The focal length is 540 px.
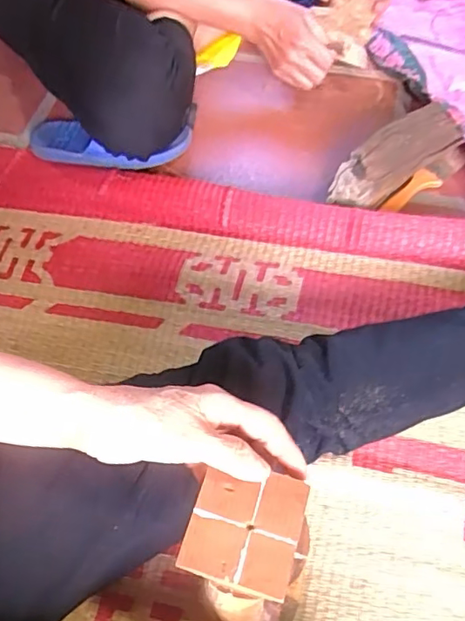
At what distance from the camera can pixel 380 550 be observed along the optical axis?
47.4 centimetres

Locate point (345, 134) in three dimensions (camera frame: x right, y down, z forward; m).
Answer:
(0.148, -0.229, 0.822)

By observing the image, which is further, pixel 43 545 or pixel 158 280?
pixel 158 280

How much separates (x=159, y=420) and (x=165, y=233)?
416 mm

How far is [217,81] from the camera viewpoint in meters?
0.890

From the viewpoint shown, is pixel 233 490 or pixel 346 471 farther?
pixel 346 471

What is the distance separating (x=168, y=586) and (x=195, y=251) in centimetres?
39.6

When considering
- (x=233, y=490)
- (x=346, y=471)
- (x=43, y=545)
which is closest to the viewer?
(x=233, y=490)

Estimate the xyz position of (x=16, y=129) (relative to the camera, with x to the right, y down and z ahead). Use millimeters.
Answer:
(-318, -253, 815)

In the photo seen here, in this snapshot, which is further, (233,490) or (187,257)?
(187,257)

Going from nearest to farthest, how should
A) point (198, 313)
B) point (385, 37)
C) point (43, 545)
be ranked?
point (43, 545), point (198, 313), point (385, 37)

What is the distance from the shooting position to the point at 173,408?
32.5 centimetres

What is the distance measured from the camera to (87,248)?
0.676 metres

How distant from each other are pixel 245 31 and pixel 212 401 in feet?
2.057

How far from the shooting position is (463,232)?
659 millimetres

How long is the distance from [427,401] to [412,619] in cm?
19.4

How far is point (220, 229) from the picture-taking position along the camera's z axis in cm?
69.2

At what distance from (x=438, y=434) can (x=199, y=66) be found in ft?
2.227

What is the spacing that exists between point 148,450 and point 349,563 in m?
0.251

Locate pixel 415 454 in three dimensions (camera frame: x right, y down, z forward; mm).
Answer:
(177, 146, 531)

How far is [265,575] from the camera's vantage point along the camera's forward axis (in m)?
0.305

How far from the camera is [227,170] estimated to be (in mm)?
779

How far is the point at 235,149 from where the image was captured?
806mm
